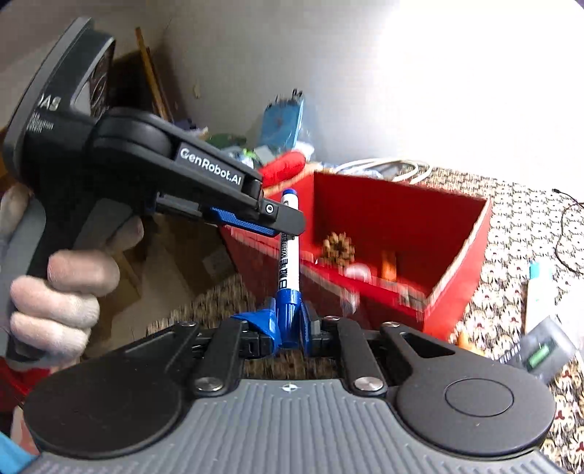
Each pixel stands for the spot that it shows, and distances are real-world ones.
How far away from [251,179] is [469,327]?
29.8 centimetres

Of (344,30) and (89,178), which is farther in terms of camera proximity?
(344,30)

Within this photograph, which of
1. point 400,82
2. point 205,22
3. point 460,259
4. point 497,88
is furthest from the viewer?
point 205,22

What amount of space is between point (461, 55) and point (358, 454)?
0.736 meters

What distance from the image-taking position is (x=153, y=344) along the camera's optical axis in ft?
0.244

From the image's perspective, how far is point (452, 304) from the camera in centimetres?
20.5

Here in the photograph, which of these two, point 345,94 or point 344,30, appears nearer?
point 344,30

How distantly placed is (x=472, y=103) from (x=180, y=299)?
73.69 inches

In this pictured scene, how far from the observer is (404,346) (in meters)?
0.074

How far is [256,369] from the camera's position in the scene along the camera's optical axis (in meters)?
0.299

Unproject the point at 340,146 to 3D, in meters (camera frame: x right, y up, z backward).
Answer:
(0.177, 0.330, -0.928)

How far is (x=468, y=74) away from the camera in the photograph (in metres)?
0.457

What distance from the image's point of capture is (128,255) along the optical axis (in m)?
2.170

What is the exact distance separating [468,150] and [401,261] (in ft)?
1.422

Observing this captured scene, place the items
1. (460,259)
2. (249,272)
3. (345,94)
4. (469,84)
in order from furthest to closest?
(345,94) > (469,84) > (249,272) > (460,259)

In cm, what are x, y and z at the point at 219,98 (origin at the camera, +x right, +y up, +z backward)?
(-41.7, 80.8, -139.2)

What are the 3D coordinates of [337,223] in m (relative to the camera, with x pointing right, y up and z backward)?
(0.080, 0.026, -0.469)

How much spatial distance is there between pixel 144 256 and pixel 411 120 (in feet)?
8.460

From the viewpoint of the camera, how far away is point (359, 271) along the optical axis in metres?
0.383

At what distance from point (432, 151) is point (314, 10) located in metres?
0.600

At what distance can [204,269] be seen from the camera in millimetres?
1442

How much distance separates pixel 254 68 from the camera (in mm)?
1041

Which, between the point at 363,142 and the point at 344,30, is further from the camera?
the point at 363,142
